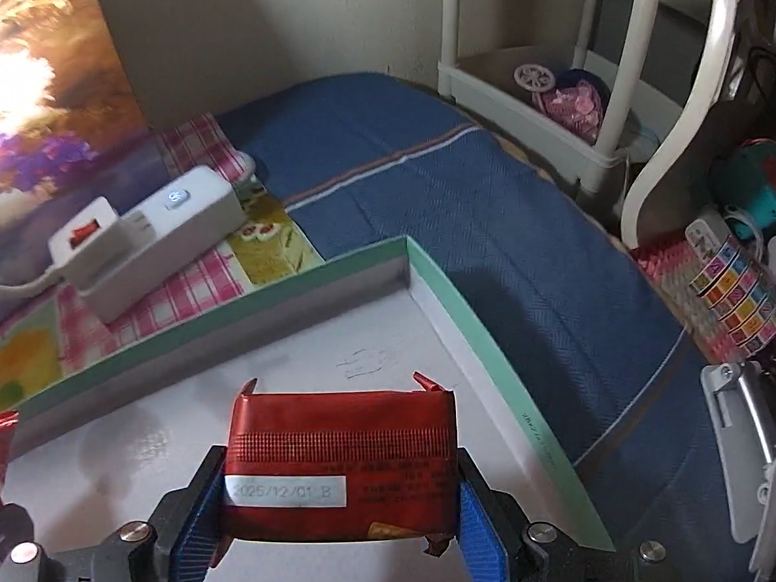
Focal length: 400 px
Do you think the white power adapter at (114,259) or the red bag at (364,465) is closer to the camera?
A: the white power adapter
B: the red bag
B

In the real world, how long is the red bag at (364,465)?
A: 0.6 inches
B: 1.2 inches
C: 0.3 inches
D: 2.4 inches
D

